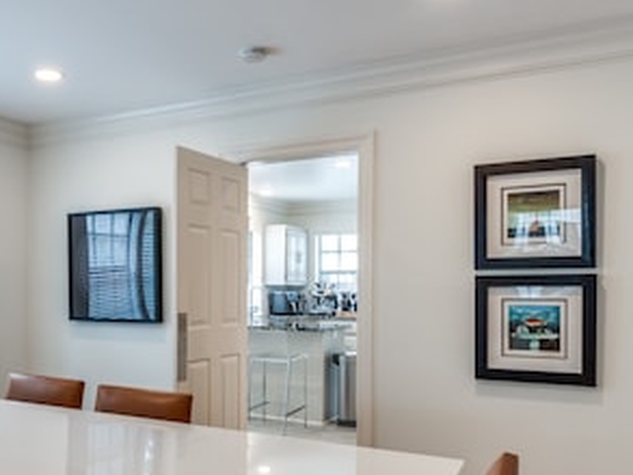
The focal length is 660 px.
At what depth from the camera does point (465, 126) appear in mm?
3806

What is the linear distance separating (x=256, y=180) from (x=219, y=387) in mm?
4027

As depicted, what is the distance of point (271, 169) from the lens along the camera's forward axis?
7082mm

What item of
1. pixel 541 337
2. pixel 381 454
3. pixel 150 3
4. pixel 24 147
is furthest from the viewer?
pixel 24 147

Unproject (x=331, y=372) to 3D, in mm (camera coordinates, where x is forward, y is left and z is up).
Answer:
(6558, -128, -1333)

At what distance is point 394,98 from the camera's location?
13.0 feet

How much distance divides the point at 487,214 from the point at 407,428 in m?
1.21

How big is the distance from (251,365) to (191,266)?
3.11 m

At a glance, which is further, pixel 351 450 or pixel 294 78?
pixel 294 78

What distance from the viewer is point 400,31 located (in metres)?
3.49

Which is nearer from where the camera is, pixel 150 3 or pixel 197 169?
pixel 150 3

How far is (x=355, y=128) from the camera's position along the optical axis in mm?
4018

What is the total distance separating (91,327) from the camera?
4.64 metres

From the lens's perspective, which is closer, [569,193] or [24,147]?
[569,193]

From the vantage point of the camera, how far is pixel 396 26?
3435mm

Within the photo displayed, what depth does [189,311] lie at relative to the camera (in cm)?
361

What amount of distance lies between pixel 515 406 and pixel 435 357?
18.0 inches

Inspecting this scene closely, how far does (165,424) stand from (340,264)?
729cm

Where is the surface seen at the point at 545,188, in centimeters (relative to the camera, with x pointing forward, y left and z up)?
(360, -108, 21)

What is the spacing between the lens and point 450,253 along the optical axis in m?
3.76

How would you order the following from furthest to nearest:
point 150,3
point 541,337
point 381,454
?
point 541,337 → point 150,3 → point 381,454

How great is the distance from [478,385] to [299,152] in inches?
65.9

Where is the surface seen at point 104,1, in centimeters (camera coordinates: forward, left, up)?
(292, 93, 103)
